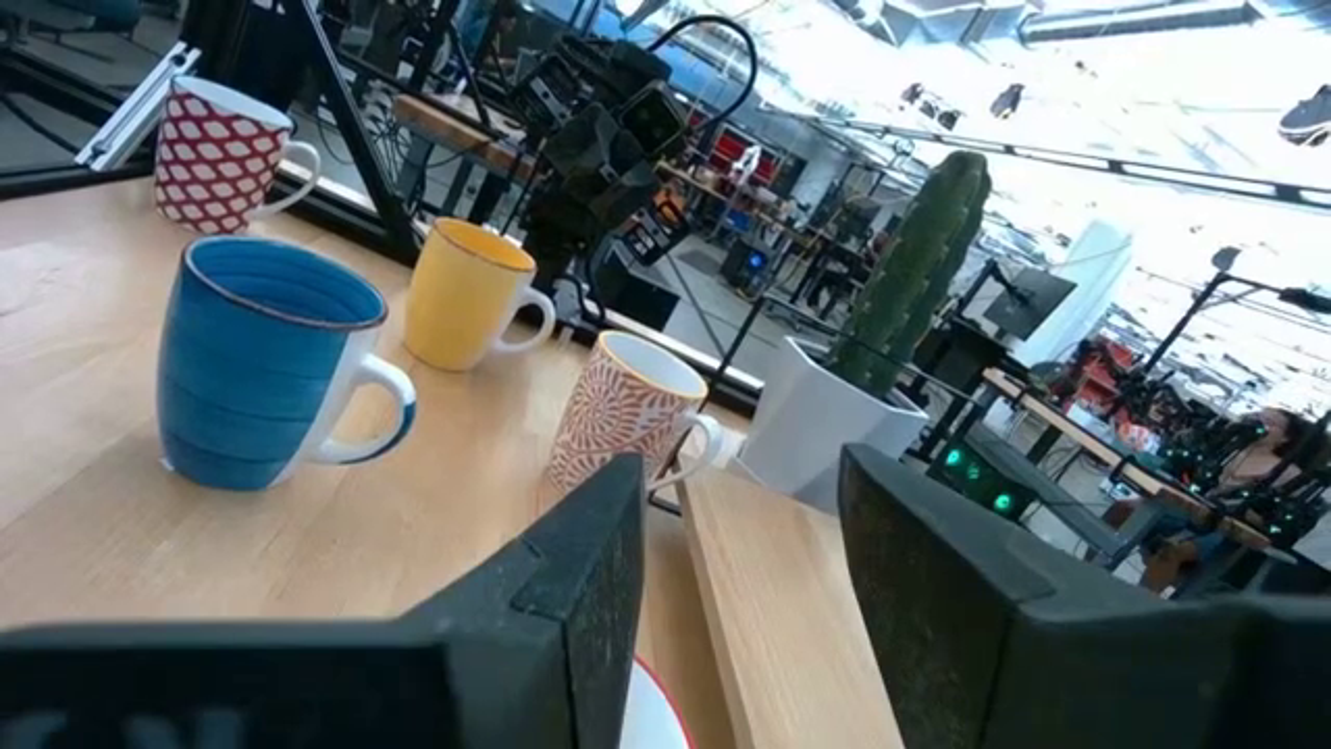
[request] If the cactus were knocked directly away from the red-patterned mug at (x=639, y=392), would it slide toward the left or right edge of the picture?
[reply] right
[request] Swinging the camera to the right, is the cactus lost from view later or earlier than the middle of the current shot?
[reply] later
